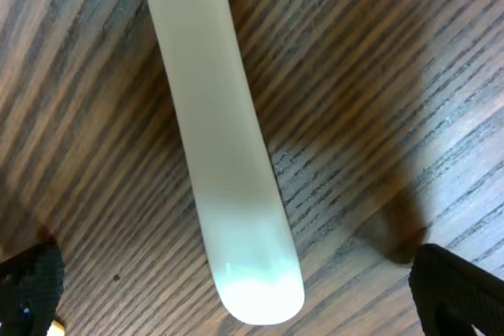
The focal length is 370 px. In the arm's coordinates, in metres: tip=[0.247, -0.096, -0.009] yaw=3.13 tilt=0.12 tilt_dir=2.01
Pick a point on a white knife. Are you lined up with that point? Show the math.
White knife: pixel (209, 118)
Going straight down, the gripper lands at: (229, 264)
Offset right in the image ≈ -0.004 m
Offset up in the image ≈ 0.042 m
Image right, in the arm's axes = (cos(yaw), sin(yaw)) = (cos(3.13), sin(3.13)) = (-1.000, 0.012)
Image up, in the arm's axes = (-sin(yaw), cos(yaw)) = (-0.012, -1.000)
Move = offset right · image right + offset up · image up = -0.004 · (-1.000, 0.012) + 0.042 · (-0.012, -1.000) = (0.003, -0.042) m
New position = tip + move = (0.247, -0.096) + (0.003, -0.042) = (0.250, -0.138) m
Distance to move = √(0.003² + (-0.042)²) = 0.042 m
Lined up (within 0.02 m)? 0.042 ≥ 0.02, so no
